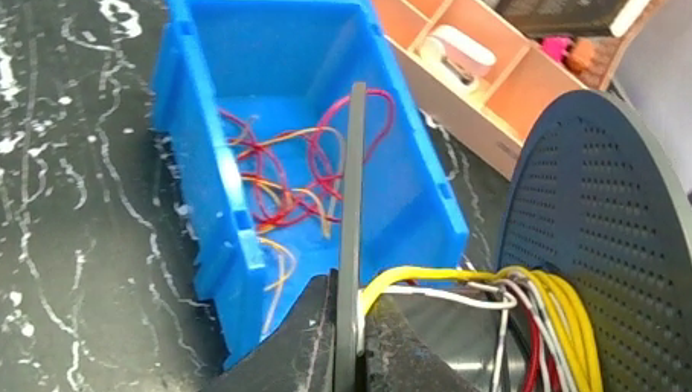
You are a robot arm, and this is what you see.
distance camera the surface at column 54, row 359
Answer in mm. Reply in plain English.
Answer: The z-distance from the camera to the surface at column 54, row 359 is 398 mm.
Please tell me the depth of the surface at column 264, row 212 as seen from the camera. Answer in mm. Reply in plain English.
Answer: Along the camera's viewing axis, the surface at column 264, row 212 is 495 mm out.
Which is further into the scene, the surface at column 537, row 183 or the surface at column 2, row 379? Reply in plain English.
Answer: Of the surface at column 537, row 183 and the surface at column 2, row 379, the more remote from the camera is the surface at column 2, row 379.
